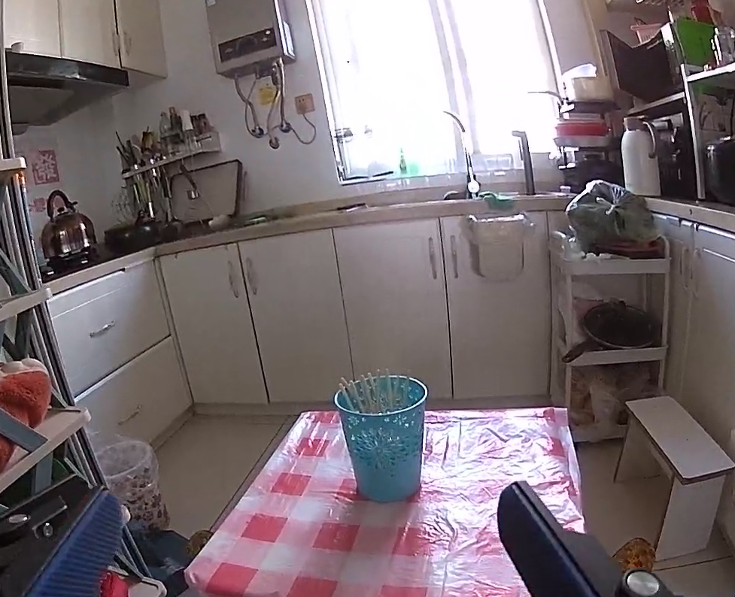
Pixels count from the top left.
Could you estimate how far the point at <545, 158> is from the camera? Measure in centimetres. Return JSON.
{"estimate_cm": 197.6}

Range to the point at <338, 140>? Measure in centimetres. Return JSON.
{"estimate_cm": 210.3}

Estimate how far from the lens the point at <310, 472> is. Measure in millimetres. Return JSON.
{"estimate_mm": 726}

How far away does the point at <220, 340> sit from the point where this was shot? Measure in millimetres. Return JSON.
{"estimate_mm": 1800}

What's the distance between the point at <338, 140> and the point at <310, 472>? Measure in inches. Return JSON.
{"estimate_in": 67.9}

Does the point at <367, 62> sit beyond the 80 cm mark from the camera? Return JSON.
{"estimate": true}

